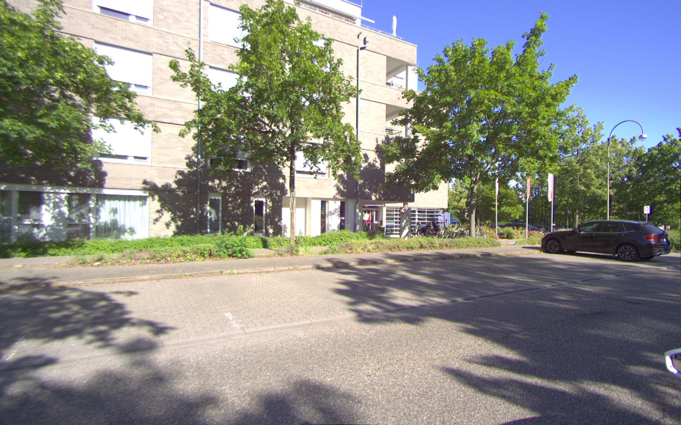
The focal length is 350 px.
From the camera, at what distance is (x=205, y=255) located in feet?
35.4

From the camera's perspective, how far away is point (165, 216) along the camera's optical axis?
15.4 meters

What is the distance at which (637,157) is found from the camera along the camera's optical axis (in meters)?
33.7

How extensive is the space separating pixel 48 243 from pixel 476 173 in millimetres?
17569

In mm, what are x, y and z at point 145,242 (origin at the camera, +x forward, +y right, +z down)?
(12467, -7049, 931)

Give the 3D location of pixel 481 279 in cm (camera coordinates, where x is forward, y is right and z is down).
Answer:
(844, 334, 150)

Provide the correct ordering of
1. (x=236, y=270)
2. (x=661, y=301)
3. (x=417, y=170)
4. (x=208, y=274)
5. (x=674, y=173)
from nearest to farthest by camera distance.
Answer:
(x=661, y=301), (x=208, y=274), (x=236, y=270), (x=417, y=170), (x=674, y=173)

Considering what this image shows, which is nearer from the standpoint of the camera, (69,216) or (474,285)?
(474,285)

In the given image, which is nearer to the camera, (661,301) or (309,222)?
(661,301)

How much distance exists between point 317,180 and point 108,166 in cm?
955

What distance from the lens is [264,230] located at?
17786 millimetres

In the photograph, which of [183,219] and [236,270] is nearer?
[236,270]

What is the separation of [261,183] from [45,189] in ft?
27.7

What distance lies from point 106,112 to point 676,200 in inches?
2091

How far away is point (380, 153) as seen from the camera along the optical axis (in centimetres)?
2128

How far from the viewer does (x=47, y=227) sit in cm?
1349

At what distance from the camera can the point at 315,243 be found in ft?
50.8

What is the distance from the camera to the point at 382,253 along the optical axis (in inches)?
479

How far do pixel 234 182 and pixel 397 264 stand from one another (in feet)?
32.5

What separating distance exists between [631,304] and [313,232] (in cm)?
1468

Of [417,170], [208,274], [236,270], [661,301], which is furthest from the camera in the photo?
[417,170]

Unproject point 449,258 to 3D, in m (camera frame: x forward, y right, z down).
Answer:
(11.95, 3.64, 1.44)

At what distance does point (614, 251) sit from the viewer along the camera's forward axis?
1385 cm
